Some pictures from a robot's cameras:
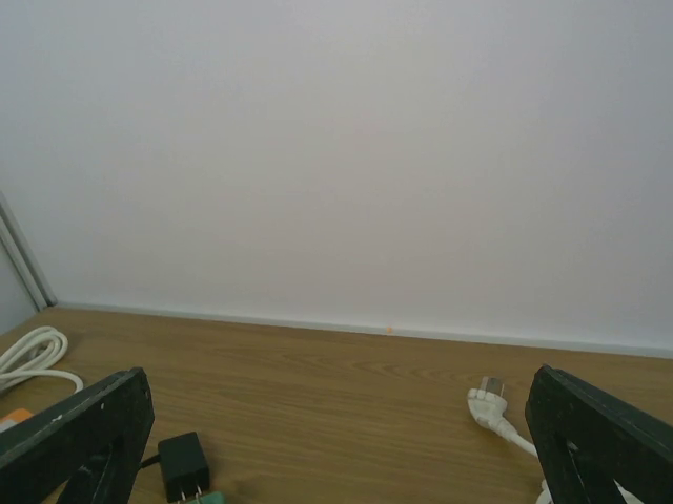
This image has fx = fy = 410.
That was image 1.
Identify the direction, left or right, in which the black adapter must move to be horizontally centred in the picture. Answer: right
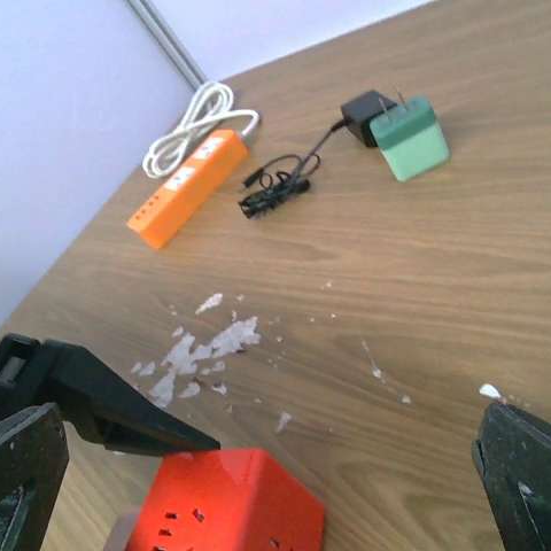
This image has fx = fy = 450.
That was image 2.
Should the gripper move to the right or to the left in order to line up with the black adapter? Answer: right
